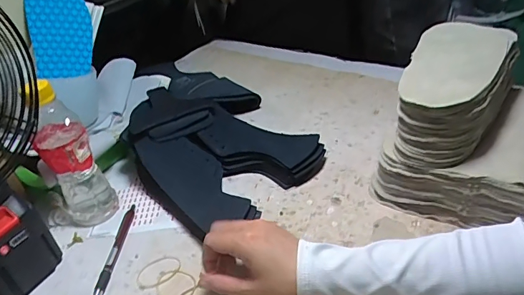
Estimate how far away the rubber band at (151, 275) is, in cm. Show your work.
Opposite edges: (137, 283), (180, 261)
Physical size ≈ 5.4 cm
Size in pixels = √((180 − 137)² + (283 − 261)²) = 48 px
Focal length ≈ 430 px
Distance from the camera = focal length × physical size / size in pixels = 430 × 5.4 / 48 = 48.4 cm
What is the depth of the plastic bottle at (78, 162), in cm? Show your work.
Opposite edges: (47, 80), (90, 226)
Physical size ≈ 17.8 cm
Size in pixels = √((90 − 47)² + (226 − 80)²) = 152 px
Distance from the camera = focal length × physical size / size in pixels = 430 × 17.8 / 152 = 50.4 cm
